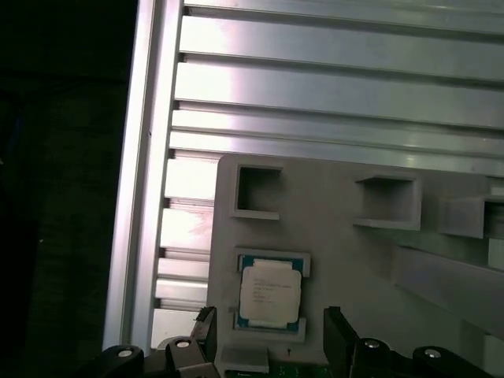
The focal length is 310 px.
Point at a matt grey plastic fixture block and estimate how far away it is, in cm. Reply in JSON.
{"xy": [473, 216], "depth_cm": 20.9}
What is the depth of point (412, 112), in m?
0.253
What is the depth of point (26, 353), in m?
1.059
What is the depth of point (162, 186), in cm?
25.1
